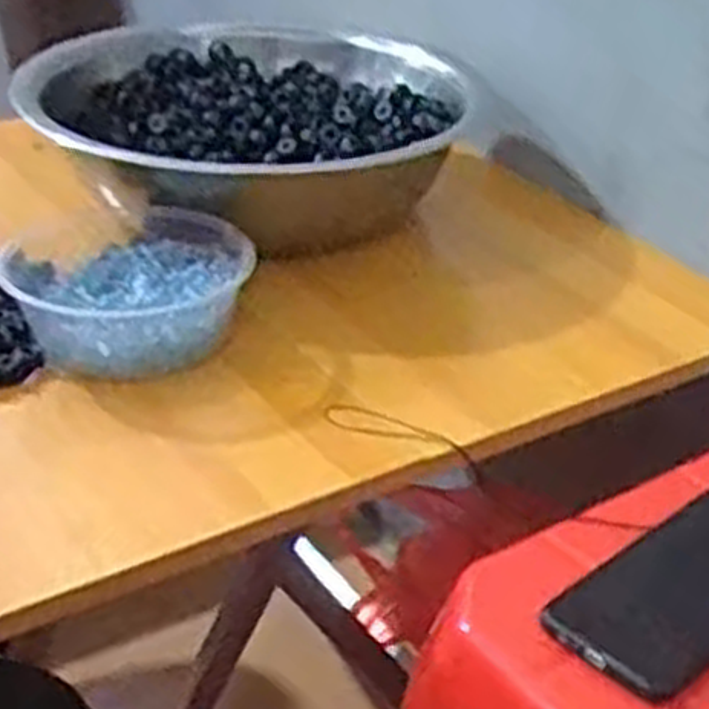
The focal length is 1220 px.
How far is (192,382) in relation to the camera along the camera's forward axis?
75.4cm

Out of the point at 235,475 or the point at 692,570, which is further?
the point at 235,475

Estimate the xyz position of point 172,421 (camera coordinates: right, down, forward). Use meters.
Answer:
(-0.109, 0.041, 0.752)

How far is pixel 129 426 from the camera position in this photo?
77.4 centimetres

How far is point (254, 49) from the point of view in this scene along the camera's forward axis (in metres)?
1.059

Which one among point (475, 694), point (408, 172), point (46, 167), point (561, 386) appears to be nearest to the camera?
point (475, 694)

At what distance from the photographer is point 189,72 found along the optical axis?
1.043 m

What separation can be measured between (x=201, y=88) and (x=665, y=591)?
627mm

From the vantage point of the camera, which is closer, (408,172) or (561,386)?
(561,386)

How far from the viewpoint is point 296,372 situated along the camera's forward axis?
735 mm

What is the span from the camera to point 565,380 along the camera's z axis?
2.407ft

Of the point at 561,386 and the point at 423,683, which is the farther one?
the point at 561,386

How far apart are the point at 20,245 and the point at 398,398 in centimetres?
27.1

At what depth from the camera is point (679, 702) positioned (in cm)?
55.1

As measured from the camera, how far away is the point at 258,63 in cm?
105.8

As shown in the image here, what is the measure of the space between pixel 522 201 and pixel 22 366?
39.5 cm

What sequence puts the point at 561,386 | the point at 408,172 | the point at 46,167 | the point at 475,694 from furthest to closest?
the point at 46,167, the point at 408,172, the point at 561,386, the point at 475,694

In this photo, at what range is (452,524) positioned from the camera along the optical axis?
42.82 inches

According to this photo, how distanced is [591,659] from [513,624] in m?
0.043

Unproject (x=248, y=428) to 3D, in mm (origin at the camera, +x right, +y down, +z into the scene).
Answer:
(-60, 43, 714)

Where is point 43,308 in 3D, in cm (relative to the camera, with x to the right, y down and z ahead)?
(-18.2, -2.6, 74.6)

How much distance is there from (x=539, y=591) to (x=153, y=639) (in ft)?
2.496

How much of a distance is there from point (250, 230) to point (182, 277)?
0.170 ft
